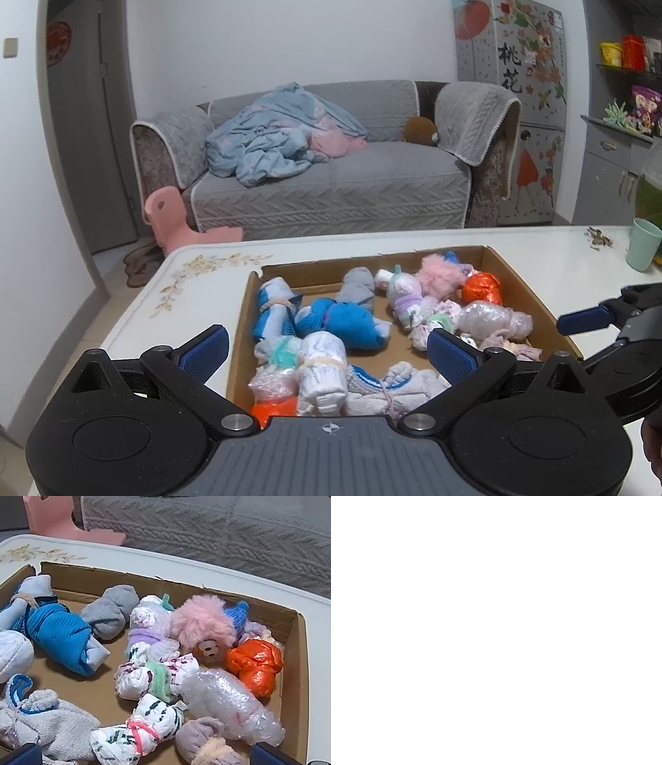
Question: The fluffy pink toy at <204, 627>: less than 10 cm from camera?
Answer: no

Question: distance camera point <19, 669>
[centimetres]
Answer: approximately 23.7 cm

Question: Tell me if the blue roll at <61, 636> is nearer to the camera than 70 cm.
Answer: yes

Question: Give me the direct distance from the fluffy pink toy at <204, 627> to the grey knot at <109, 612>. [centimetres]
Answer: approximately 9.7 cm

